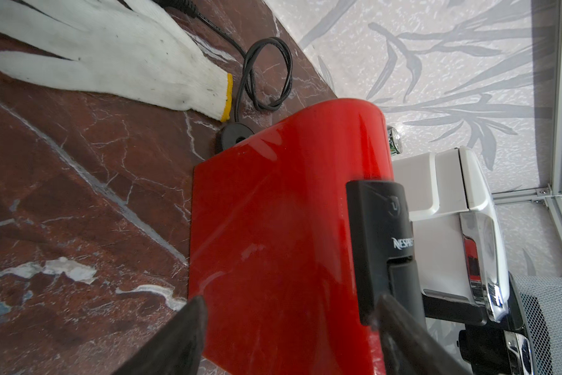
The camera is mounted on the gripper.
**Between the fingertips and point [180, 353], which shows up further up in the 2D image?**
the fingertips

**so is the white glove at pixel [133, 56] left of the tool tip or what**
yes

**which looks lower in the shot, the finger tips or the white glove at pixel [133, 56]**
the finger tips

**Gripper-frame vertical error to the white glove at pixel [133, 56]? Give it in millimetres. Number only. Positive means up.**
102

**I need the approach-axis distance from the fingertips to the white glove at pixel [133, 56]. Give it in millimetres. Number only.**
186

